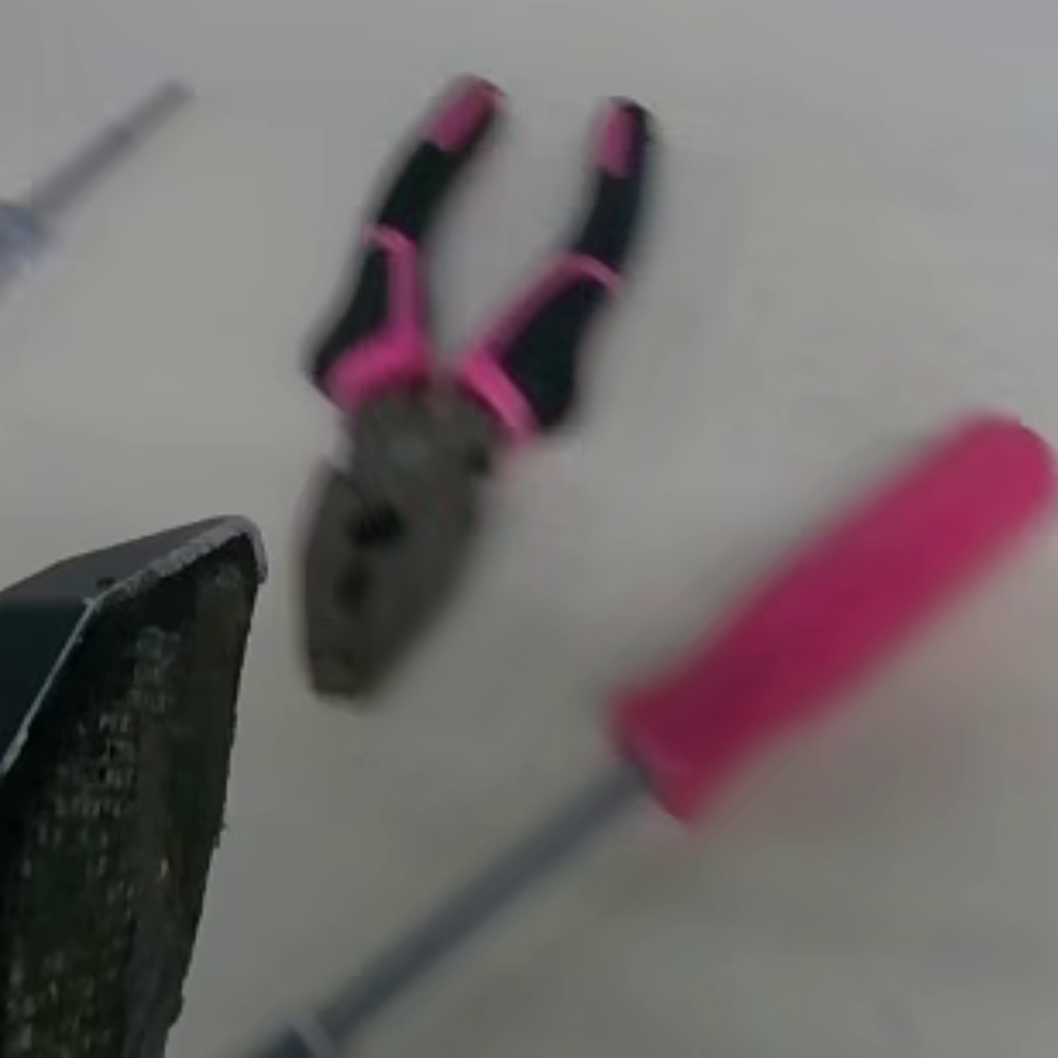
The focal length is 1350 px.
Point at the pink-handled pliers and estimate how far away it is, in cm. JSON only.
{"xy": [400, 499], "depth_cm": 23.1}
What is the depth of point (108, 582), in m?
0.078
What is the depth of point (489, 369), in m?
0.250
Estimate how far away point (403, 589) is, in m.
0.224
